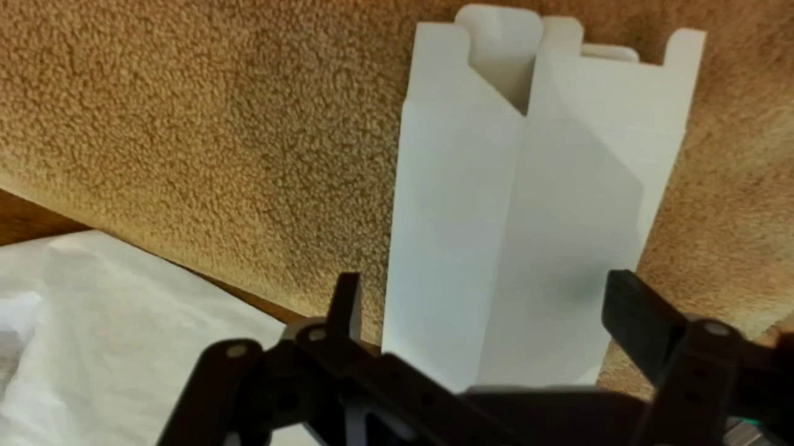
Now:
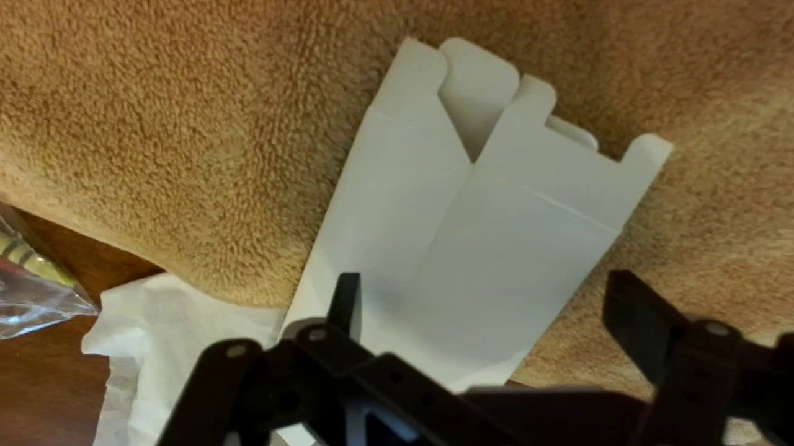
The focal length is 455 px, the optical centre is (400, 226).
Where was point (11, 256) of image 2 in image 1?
out of view
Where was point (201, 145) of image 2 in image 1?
[150, 89]
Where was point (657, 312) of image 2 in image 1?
on the gripper
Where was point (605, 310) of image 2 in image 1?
on the gripper
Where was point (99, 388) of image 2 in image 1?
out of view
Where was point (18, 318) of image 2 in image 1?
out of view
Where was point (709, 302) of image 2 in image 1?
hidden
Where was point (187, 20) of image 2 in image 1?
out of view
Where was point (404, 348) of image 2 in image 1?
hidden
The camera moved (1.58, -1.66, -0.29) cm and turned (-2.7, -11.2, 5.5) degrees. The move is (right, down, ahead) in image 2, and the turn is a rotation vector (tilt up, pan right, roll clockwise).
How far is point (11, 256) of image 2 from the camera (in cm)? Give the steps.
In image 1: out of view, so can't triangulate
Depth by eye: about 19.3 cm
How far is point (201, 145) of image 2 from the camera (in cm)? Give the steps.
In image 1: (150, 89)
Lens distortion: small
With the camera's turn undone = (150, 89) rotated by (2.7, 11.2, -5.5) degrees = (242, 97)
Shift in y = 97 - 145 = -48 px
Pixels from centre = 97 - 226 = -129 px
Depth = (focal length * move down - pixels from centre * move ahead) / shift = (455 * (-1.66) - (-129) * (-0.29)) / (-48) = (-755.3 - 37.41) / (-48) = -792.71 / (-48) = 16.5 cm
